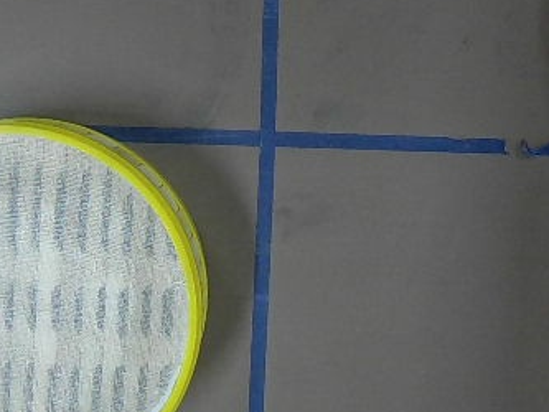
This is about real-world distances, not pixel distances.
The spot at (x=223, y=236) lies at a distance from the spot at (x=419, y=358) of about 15.3 centimeters.
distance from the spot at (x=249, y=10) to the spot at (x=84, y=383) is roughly 25.4 centimeters
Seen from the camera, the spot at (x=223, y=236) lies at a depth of 49.4 centimeters.
